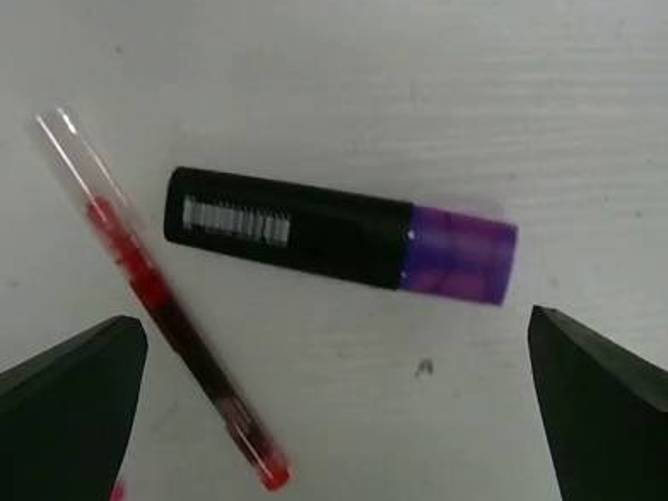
Operator: To get the purple cap at (x=460, y=255) over to the pen at (x=76, y=165), would it have to go right or left in the image?
Robot: Left.
Operator: Is the purple cap at (x=460, y=255) narrow enough to go between the gripper's fingers at their full opening of 2 in? (yes/no)
Robot: Yes.
Operator: To get to the purple cap at (x=460, y=255), does the pen at (x=76, y=165) need to travel up or down in the frame?
Robot: Down.
